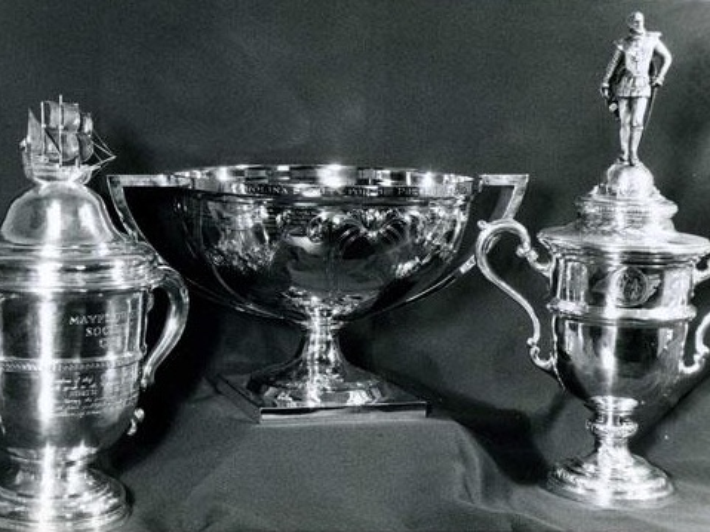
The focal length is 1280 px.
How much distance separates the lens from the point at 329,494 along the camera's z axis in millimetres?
1471

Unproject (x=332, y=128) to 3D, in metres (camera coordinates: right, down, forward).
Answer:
(-0.03, -0.20, 1.82)

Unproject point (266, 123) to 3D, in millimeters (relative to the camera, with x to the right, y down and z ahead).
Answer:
(-125, -200, 1796)

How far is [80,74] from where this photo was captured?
1694mm

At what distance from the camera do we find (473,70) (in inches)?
72.8

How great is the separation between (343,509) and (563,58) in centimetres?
77

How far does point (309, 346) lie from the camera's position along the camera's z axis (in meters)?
1.64

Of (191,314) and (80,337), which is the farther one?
(191,314)

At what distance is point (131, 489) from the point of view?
4.95ft

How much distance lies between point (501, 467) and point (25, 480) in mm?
598

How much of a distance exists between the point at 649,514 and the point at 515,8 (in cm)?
76

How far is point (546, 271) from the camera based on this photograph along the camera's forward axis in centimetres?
157

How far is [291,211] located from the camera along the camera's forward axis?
1.50 m

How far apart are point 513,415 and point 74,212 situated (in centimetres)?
77

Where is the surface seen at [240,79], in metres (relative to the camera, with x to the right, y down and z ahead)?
(-0.16, -0.26, 1.78)

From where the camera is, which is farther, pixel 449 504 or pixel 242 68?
pixel 242 68

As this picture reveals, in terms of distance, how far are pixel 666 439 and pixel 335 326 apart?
518 millimetres

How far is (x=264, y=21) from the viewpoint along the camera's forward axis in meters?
1.77

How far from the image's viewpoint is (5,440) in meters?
1.38

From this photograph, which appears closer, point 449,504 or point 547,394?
point 449,504

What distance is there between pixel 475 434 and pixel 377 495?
274mm
